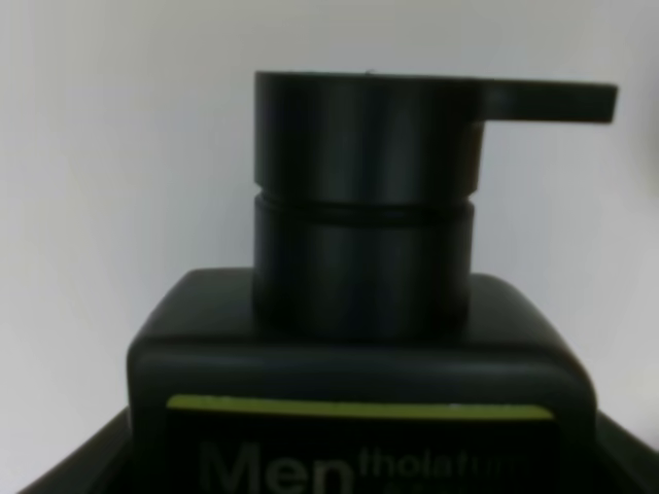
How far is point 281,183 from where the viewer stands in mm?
81

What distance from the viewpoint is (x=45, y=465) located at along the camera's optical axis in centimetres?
19.1

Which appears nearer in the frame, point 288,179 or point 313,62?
point 288,179

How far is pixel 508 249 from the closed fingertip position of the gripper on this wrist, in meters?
0.079

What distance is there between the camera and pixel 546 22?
0.166m

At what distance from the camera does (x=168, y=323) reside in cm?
8.6

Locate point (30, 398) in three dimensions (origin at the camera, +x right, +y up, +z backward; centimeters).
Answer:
(-9.0, -4.4, -18.7)

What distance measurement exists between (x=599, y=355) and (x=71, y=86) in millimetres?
168

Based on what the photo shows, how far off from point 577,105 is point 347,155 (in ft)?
0.091

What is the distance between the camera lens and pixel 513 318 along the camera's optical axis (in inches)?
3.51

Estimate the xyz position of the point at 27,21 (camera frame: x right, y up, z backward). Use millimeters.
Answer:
(-81, 60, -165)

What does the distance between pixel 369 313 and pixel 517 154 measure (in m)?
0.110

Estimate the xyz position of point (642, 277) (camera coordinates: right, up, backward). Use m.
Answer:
(0.089, -0.008, -0.182)

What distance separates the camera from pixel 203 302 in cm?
9.4

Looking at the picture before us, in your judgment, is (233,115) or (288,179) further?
(233,115)

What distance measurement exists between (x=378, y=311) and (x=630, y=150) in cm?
12.6

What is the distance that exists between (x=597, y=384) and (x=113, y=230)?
14.9 centimetres

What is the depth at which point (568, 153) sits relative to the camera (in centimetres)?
17.4

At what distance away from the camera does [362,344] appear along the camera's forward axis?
0.080m

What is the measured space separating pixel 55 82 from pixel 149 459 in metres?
0.122

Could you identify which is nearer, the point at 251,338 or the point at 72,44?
the point at 251,338

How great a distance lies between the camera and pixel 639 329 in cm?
18.5

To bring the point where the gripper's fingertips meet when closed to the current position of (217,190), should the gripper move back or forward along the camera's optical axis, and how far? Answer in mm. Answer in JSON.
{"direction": "forward", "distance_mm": 52}

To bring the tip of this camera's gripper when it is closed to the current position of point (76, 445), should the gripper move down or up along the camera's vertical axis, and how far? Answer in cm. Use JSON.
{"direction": "down", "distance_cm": 2.9}

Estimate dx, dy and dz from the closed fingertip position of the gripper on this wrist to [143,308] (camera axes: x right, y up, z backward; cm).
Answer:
(-5.9, 1.3, -5.9)
